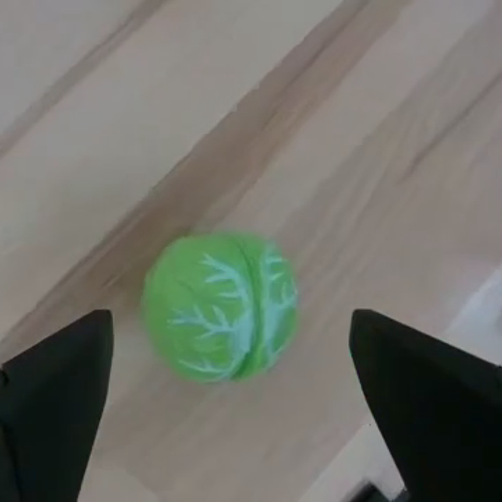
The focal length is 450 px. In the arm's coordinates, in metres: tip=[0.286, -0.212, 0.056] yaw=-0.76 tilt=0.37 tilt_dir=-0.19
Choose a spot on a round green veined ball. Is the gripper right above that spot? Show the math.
Round green veined ball: at (218, 290)
Going straight down, the gripper lands at: (205, 309)
Gap right in the image ≈ 0.004 m
Gap up in the image ≈ 0.006 m
Image right, in the arm's axes = (cos(yaw), sin(yaw)) = (cos(-0.76), sin(-0.76)) = (0.725, -0.689)
Image up, in the arm's axes = (-sin(yaw), cos(yaw)) = (0.689, 0.725)
Move = gap right · image right + gap up · image up = 0.004 · (0.725, -0.689) + 0.006 · (0.689, 0.725) = (0.007, 0.002) m
Target = tip + move = (0.286, -0.212) + (0.007, 0.002) = (0.293, -0.210) m
Length of the move = √(0.007² + 0.002²) = 0.007 m
Lined up (within 0.02 m)? 0.007 < 0.02, so yes
